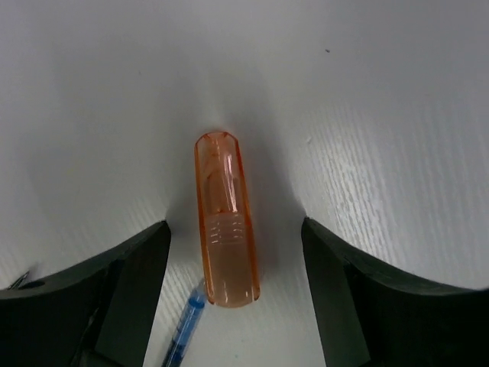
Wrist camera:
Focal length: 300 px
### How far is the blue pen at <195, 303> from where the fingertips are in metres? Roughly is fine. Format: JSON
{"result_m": 0.05}

